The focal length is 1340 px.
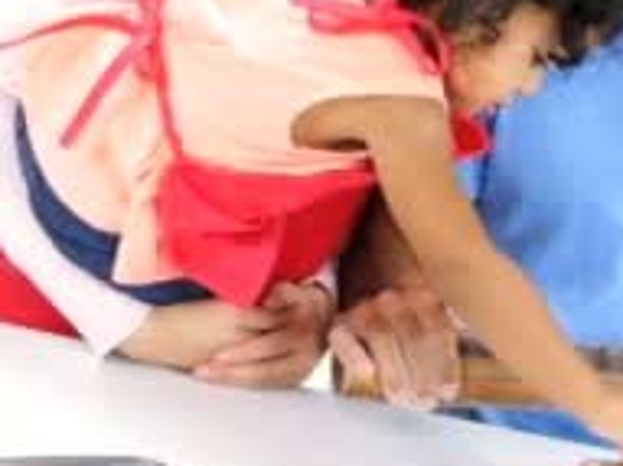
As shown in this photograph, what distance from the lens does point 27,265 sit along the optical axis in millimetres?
1203

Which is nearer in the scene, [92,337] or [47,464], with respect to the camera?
[47,464]

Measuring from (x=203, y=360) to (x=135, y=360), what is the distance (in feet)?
0.20

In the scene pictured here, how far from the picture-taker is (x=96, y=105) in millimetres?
1126

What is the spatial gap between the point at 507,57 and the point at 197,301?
34cm

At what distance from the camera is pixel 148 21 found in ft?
3.73

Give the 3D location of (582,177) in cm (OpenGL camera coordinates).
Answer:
(28, 6, -141)

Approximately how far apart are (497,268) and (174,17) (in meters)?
0.33

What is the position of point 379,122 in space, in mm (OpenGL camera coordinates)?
(51, 84, -1020)

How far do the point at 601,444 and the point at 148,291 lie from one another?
20.2 inches

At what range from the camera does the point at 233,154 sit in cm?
108

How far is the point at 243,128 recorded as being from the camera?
1059 mm

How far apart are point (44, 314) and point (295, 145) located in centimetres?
41

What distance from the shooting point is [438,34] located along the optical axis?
1.07m

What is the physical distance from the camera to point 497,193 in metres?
1.45

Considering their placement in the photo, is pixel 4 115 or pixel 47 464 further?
pixel 4 115

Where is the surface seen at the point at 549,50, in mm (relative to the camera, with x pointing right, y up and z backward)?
(191, 148, -1101)

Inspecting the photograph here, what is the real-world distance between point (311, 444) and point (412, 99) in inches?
11.5

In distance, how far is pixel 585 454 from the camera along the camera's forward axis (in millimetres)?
1273

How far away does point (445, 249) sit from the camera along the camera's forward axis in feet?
3.38
